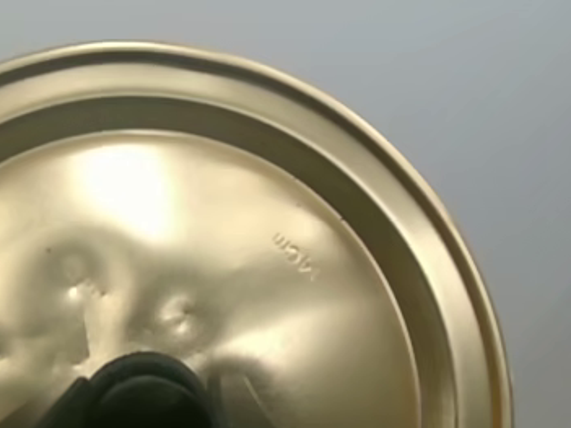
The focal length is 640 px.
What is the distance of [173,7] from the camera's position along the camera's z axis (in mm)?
400

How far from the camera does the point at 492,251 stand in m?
0.468

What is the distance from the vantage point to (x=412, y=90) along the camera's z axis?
0.439 meters

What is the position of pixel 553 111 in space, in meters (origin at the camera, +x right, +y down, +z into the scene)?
(0.188, -0.072, 0.471)

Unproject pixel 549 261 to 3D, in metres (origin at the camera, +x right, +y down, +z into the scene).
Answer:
(0.192, 0.035, 0.485)

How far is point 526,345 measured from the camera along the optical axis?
48.9 centimetres

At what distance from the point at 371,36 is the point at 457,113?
80 mm

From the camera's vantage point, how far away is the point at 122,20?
394 mm

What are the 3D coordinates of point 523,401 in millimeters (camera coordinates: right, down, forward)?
(180, 144, 496)

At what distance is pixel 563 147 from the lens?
18.75 inches

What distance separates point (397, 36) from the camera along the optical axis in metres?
0.435

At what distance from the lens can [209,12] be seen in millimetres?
405

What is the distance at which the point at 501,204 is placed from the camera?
1.529ft
